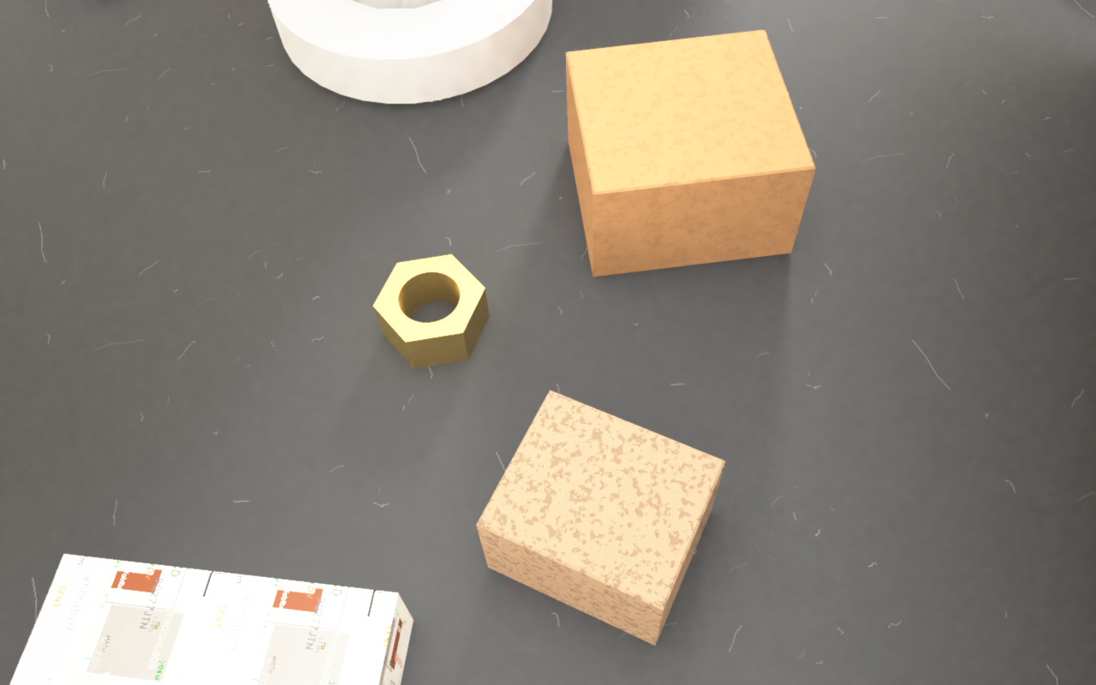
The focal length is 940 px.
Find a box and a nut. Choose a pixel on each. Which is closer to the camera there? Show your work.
Box: pixel (600, 515), depth ≈ 29.5 cm
Nut: pixel (424, 289), depth ≈ 38.4 cm
Comparison: 29.5 < 38.4
Answer: box
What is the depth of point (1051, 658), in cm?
30.7
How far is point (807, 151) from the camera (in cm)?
35.7
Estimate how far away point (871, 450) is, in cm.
34.9
